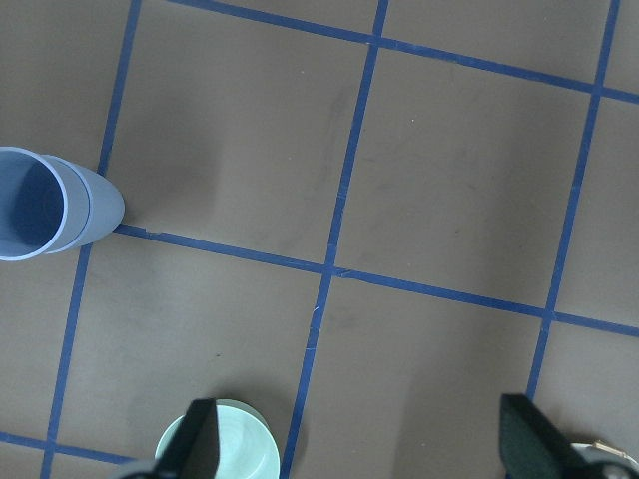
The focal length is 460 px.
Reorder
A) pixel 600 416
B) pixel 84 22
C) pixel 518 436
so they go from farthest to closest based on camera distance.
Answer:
pixel 600 416 → pixel 84 22 → pixel 518 436

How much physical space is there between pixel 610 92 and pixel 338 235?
1.027 ft

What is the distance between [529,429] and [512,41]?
44.6cm

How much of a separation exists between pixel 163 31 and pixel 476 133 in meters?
0.329

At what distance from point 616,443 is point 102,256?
57.2cm

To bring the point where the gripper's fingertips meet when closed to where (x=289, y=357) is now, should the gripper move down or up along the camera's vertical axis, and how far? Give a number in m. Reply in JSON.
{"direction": "down", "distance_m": 0.064}

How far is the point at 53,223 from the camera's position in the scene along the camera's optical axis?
0.434 metres

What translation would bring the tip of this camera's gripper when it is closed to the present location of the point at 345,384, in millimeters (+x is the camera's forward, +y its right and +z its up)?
(320, 13, -93)

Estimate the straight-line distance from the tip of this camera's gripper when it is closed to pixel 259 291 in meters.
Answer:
0.322

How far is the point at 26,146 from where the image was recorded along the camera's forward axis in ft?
1.517

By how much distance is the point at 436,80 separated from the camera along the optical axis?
0.467m

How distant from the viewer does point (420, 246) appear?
475mm

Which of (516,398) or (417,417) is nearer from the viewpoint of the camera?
(516,398)

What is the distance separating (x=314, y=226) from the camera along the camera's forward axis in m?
0.472

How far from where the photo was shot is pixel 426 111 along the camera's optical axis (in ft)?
1.536

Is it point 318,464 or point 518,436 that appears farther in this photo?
point 318,464

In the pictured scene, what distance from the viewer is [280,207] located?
47.0cm

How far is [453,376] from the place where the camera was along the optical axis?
0.482 m

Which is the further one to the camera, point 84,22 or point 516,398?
point 84,22

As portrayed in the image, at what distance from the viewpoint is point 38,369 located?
0.472m

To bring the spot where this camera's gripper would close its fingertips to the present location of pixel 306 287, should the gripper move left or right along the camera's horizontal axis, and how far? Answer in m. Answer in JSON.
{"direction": "left", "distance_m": 0.028}

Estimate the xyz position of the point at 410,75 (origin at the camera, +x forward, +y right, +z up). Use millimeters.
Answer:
(466, 90, 165)

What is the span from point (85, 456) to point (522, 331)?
1.544 feet

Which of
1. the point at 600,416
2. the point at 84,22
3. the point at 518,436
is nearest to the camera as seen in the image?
the point at 518,436

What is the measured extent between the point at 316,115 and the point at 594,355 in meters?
0.382

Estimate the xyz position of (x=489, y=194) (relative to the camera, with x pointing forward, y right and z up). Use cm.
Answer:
(47.4, 17.1, 4.6)

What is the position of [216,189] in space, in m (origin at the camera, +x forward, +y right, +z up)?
(0.468, -0.106, 0.051)
